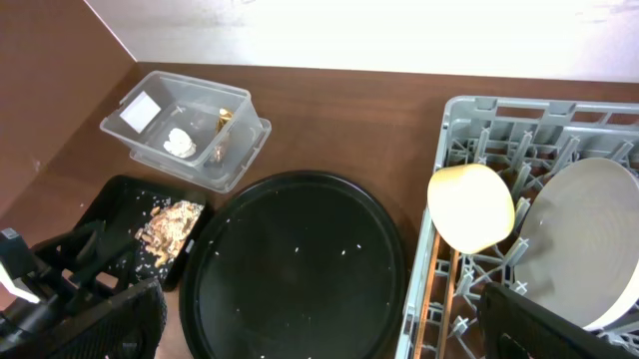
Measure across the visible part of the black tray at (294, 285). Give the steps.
True span ≈ 35.7 cm
Edges: (188, 265), (403, 265)
Span in the image = 403 − 188 = 215 px
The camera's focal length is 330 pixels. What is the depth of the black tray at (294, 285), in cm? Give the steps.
Distance from the camera = focal length × true span ÷ span in the image = 330 × 35.7 ÷ 215 = 54.8 cm
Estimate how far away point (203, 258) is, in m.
0.565
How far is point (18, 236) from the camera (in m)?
0.332
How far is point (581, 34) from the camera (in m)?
0.516
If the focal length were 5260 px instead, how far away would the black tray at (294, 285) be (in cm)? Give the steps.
Distance from the camera = focal length × true span ÷ span in the image = 5260 × 35.7 ÷ 215 = 873.4 cm
